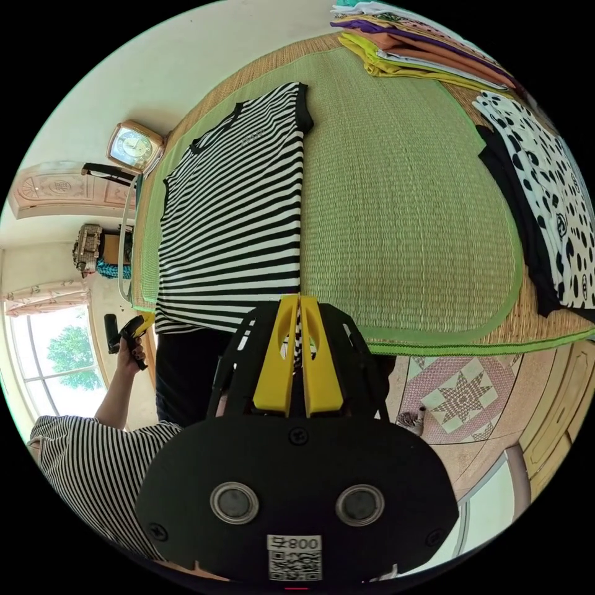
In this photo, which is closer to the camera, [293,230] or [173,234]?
[293,230]

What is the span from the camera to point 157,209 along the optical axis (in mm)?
524

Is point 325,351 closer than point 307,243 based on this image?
Yes

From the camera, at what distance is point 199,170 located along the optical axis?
352mm

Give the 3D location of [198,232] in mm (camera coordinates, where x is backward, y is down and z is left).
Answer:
(-341, -157, 234)

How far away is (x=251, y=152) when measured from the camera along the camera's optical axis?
26.1 cm

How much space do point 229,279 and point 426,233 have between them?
0.30 metres

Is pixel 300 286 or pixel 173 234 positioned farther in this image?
pixel 173 234

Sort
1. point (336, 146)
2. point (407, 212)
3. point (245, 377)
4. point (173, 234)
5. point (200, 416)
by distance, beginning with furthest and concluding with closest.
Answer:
point (173, 234) > point (200, 416) > point (336, 146) > point (407, 212) > point (245, 377)

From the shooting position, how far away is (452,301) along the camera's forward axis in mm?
143

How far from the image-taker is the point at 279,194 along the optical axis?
235 millimetres

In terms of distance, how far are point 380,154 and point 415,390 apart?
33.83 inches

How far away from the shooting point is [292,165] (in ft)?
0.71

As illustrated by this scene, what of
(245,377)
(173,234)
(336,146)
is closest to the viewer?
(245,377)

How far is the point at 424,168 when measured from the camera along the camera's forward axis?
14.0 centimetres

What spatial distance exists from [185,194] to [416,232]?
0.56 m

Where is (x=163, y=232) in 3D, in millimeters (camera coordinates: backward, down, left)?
(-450, -228, 463)

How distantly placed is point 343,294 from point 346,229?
0.08 m

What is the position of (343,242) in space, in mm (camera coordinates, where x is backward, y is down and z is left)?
(-195, -68, -50)

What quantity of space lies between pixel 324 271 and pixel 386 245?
79mm

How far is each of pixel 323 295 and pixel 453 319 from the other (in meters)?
0.15

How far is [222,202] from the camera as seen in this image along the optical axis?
0.987 ft

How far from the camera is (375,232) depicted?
0.18m
